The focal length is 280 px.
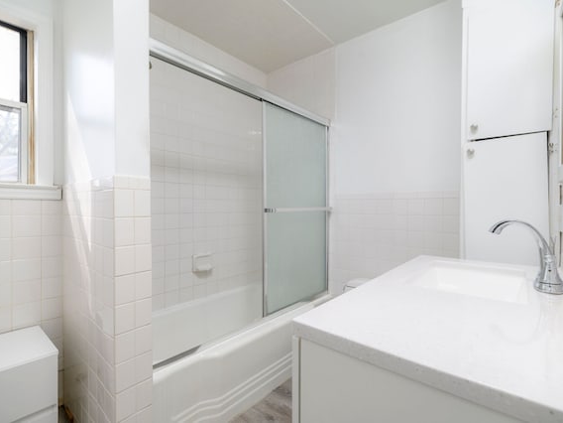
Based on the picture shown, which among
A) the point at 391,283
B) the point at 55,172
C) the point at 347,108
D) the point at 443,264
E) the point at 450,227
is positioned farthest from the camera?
the point at 347,108

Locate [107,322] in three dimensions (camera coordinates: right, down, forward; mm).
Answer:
(-628, 401, 1052)

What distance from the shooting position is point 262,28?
216 centimetres

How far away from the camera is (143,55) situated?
1.08 metres

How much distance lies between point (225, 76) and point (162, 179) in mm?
893

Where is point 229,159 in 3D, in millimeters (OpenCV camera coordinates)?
(-443, -450, 2452)

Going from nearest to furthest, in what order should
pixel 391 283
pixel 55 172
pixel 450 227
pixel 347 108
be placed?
1. pixel 391 283
2. pixel 55 172
3. pixel 450 227
4. pixel 347 108

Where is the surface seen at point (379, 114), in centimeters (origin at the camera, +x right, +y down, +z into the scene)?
(78, -76, 219)

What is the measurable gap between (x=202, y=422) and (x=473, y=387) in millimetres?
1289

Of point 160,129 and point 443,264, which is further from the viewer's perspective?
point 160,129

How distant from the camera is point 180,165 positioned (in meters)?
2.14

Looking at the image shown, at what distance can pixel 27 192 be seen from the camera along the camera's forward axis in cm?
139

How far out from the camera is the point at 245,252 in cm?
258

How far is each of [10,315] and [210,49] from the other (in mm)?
2177

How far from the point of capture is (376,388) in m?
0.50

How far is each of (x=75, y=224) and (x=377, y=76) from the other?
221 cm

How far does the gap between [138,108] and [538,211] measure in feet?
5.87

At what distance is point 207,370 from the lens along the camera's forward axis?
4.35 ft

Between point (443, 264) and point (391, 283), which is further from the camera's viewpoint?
point (443, 264)

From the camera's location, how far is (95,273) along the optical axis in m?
1.15

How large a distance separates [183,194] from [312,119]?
117 centimetres

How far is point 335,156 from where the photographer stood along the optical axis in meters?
2.44

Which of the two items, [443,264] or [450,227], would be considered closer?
[443,264]
